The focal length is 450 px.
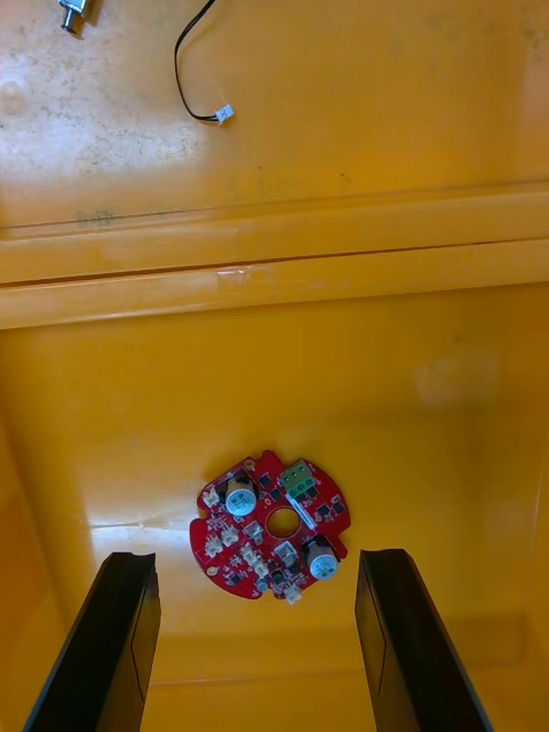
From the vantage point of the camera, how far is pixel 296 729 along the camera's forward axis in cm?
29.0

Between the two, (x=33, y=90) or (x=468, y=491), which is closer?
(x=33, y=90)

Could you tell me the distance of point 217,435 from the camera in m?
0.25

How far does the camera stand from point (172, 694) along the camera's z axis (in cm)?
30.5

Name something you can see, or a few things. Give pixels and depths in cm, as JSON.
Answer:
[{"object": "circuit board", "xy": [270, 525], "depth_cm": 25.8}]

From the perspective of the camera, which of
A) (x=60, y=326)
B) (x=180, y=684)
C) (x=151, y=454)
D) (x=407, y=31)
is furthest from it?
(x=180, y=684)

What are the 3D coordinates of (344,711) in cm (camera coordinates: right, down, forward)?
(5.4, 23.7, 29.5)

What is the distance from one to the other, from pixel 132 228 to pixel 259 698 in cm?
31.6

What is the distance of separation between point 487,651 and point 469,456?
15.2cm

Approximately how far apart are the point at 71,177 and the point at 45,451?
0.15 m

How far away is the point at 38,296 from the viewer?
0.16 m

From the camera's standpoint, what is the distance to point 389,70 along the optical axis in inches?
7.66

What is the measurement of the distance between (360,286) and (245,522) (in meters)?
0.16

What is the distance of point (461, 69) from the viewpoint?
19.4 cm

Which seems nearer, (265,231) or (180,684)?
(265,231)

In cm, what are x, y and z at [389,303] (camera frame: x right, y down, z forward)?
(6.3, -2.6, 22.6)

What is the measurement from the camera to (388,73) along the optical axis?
0.20m

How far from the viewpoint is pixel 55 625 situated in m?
0.28
